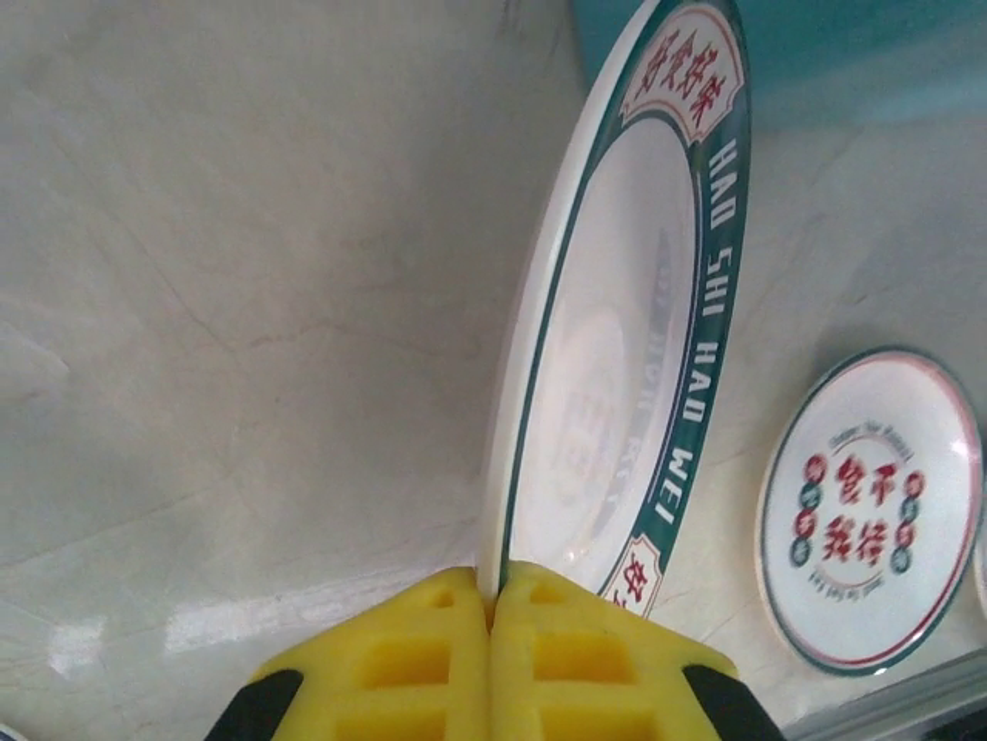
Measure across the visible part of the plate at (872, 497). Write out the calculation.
Real size ≈ 18.3 cm
Edge pixels: (818, 667), (922, 355)
Size in the image = √((922 − 818)² + (667 − 355)²) = 329 px
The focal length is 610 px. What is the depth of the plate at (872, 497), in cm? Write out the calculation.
Distance from the camera = focal length × real size / size in the image = 610 × 18.3 / 329 = 33.9 cm
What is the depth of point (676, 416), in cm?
21.3
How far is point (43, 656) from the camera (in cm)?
19.4
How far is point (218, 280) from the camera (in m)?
0.21
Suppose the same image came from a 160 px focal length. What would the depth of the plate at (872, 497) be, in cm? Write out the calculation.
Distance from the camera = focal length × real size / size in the image = 160 × 18.3 / 329 = 8.9 cm
